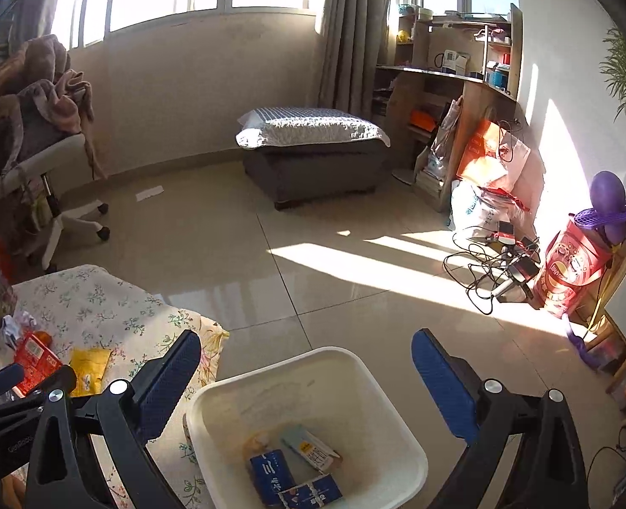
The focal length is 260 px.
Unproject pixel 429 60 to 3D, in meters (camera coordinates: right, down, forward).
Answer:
(0.807, -1.340, 1.288)

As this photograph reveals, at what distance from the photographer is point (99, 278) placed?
0.389 meters

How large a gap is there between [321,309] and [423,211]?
0.818 m

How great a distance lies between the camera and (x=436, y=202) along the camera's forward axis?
1.210m

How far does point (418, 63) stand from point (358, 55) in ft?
1.591

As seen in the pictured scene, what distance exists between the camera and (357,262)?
2.842 feet

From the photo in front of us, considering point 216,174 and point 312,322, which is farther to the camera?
point 216,174

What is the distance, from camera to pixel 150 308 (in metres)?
0.346

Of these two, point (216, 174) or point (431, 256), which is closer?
point (431, 256)

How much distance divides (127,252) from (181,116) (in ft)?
3.294

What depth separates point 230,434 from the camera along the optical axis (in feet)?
1.057

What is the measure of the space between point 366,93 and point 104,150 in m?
1.782

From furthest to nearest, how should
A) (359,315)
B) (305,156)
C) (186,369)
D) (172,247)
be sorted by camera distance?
(305,156)
(172,247)
(359,315)
(186,369)

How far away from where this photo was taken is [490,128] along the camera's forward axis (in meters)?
0.838

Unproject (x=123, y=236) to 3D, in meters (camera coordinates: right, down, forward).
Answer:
(-0.828, -0.085, 0.923)

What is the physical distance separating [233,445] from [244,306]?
0.404 m

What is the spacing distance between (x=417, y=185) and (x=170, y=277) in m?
1.263

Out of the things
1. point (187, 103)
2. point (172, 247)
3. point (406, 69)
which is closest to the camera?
point (172, 247)

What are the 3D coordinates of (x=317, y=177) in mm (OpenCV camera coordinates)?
(19, -330, 1088)

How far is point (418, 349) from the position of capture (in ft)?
0.326

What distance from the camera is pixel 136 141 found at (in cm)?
130.1

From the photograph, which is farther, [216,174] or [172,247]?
[216,174]

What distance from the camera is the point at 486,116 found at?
3.045 feet
